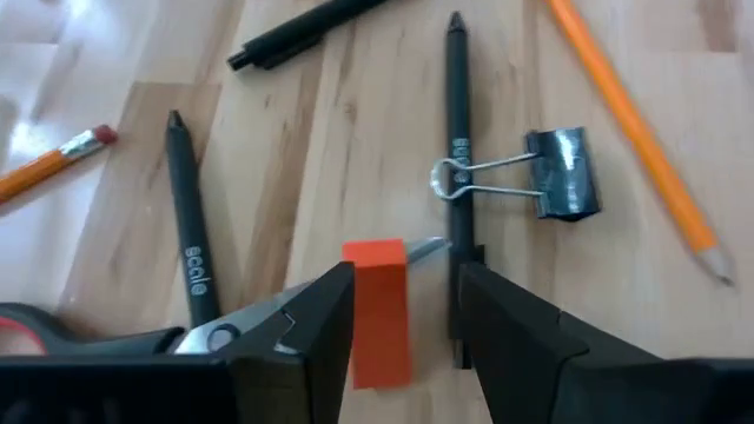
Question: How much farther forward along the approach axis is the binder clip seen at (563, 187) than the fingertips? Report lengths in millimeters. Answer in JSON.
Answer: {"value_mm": 33}

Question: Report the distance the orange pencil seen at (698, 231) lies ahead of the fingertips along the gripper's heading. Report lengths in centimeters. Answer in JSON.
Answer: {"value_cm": 2.9}

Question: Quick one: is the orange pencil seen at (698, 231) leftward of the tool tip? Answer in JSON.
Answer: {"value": false}

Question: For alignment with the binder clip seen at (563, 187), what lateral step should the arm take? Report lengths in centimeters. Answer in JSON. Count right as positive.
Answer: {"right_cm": 5.5}

